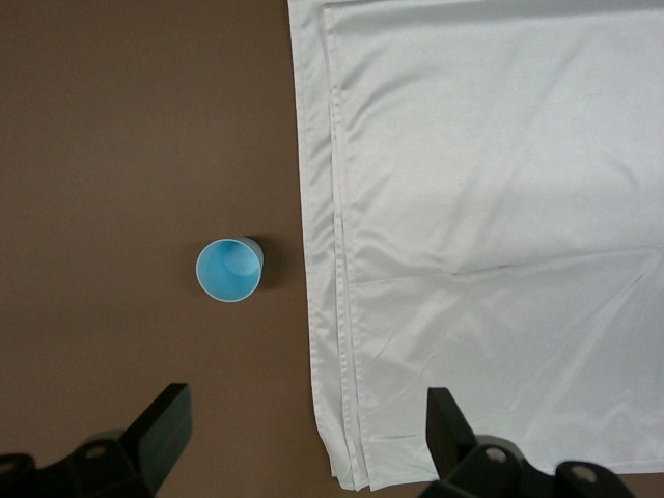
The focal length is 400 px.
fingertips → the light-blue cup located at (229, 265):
41.6 cm
